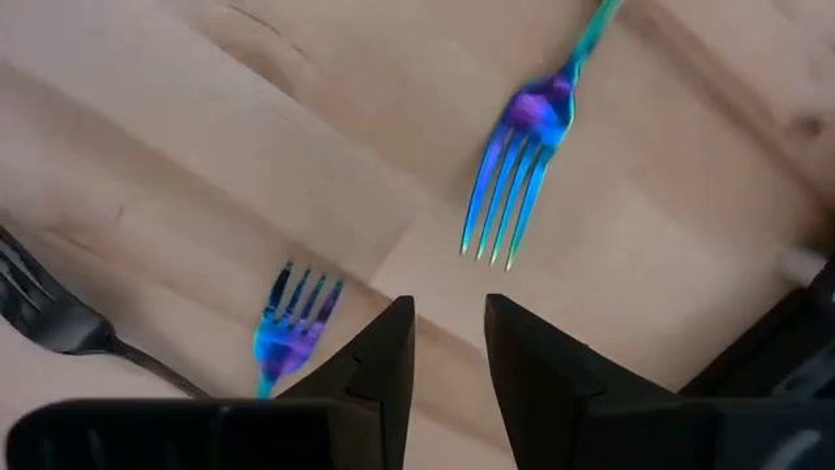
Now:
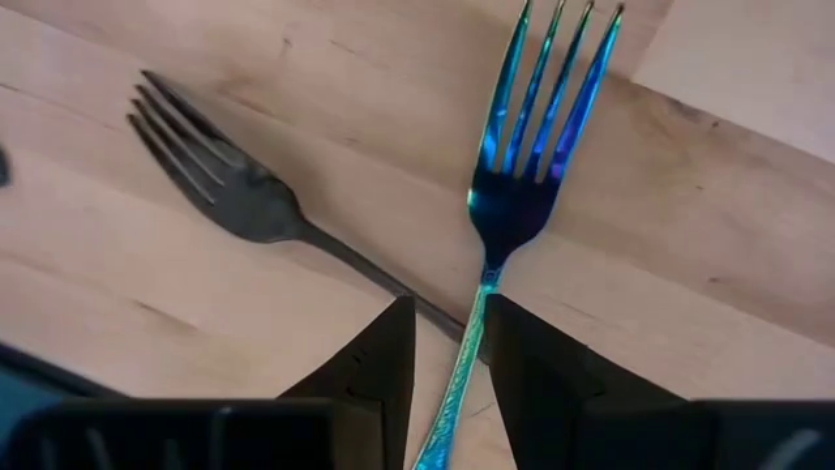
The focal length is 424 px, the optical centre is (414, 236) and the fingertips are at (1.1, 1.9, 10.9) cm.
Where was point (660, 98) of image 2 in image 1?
[384, 297]
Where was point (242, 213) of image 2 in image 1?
[55, 332]
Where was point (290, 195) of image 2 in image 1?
[103, 321]
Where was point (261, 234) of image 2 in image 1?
[72, 348]
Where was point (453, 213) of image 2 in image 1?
[242, 342]
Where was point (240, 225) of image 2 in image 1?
[53, 341]
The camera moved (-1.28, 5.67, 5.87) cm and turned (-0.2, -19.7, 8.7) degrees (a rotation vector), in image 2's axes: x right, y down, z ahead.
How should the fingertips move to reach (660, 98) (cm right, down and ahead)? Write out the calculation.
Match in image 1: (384, 297)
Lens distortion: small
Without the rotation = (384, 297) rotated by (0.2, 19.7, -8.7) degrees = (542, 290)
Parallax in y = 290 - 98 = 192 px
Pixels from centre = 290 - 236 = 54 px
Depth = (focal length * move down - pixels from centre * move ahead) / parallax = (424 * 5.67 - 54 * 5.87) / 192 = (2404.08 - 316.98) / 192 = 2087.1 / 192 = 10.9 cm
Right of the camera = (x - centre x) * depth / focal length = (660 - 414) * 10.9 / 424 = 6.3 cm
Down from the camera = (y - centre y) * depth / focal length = (98 - 236) * 10.9 / 424 = -3.5 cm
From the fingertips = (right, down, depth) - fingertips = (6.3, -3.5, 10.9) - (1.1, 1.9, 10.9) = (5.2, -5.4, 0.0) cm
If I closed now, would that point be between the fingertips? no
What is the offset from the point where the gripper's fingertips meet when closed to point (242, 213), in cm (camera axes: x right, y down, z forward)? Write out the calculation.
Match in image 1: (55, 332)
Lens distortion: small
Without the rotation = (55, 332) rotated by (0.2, 19.7, -8.7) degrees = (269, 347)
Parallax in y = 347 - 213 = 134 px
Pixels from centre = 347 - 236 = 111 px
Depth = (focal length * move down - pixels from centre * move ahead) / parallax = (424 * 5.67 - 111 * 5.87) / 134 = (2404.08 - 651.57) / 134 = 1752.51 / 134 = 13.1 cm
Right of the camera = (x - centre x) * depth / focal length = (242 - 414) * 13.1 / 424 = -5.3 cm
Down from the camera = (y - centre y) * depth / focal length = (213 - 236) * 13.1 / 424 = -0.7 cm
From the fingertips = (right, down, depth) - fingertips = (-5.3, -0.7, 13.1) - (1.1, 1.9, 10.9) = (-6.4, -2.6, 2.2) cm
If I closed now, would that point be between the fingertips? no
